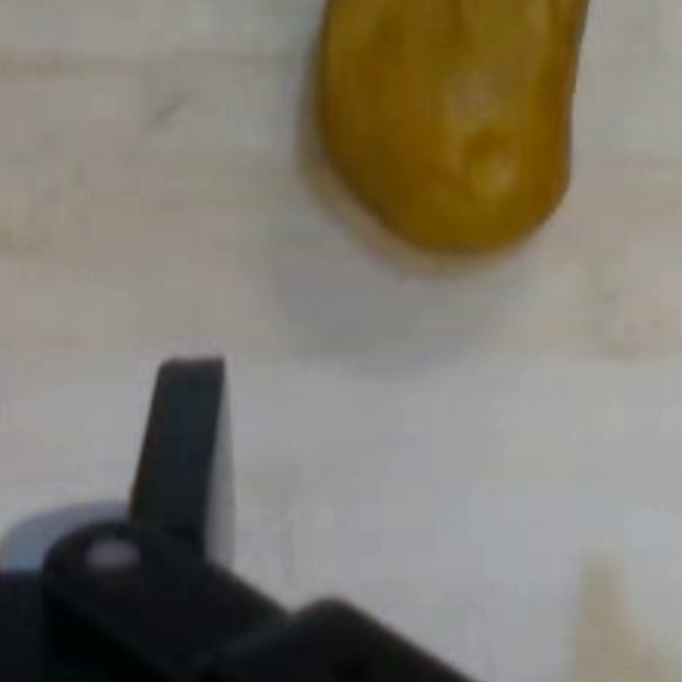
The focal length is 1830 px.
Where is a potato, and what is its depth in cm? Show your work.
Position in the image: (459, 43)
Opposite edges: (321, 23), (577, 55)
Size in the image = sqrt((577 - 321)^2 + (55 - 23)^2) = 258 px
Physical size ≈ 5.4 cm
Distance = focal length * physical size / size in the image = 1830 * 5.4 / 258 = 38.3 cm
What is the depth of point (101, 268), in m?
0.43
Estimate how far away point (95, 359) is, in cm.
42.1
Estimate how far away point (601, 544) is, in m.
0.40
